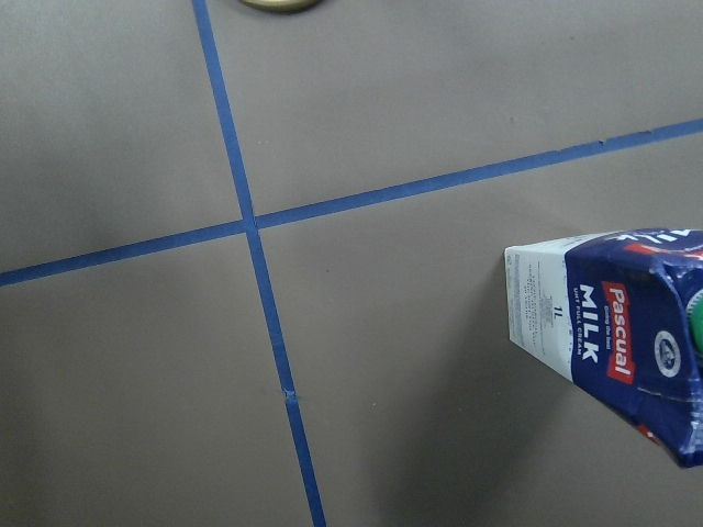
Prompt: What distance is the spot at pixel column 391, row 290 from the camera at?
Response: 38.3 cm

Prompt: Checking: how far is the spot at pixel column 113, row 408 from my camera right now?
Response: 39.4 cm

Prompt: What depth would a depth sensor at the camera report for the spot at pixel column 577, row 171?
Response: 37.4 cm

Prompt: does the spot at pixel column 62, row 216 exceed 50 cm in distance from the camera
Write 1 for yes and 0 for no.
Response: 0

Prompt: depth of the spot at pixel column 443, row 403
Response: 38.8 cm

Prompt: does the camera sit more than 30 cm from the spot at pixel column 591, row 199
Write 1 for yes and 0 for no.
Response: 1

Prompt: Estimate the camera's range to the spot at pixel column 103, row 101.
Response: 37.8 cm

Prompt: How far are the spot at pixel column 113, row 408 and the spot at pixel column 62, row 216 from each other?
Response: 15.2 cm

